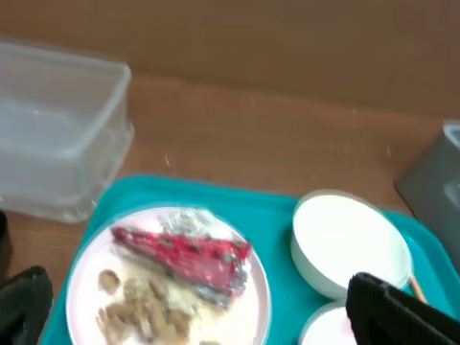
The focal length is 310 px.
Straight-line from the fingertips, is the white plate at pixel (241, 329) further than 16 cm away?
Yes
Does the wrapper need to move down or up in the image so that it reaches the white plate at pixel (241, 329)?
Down
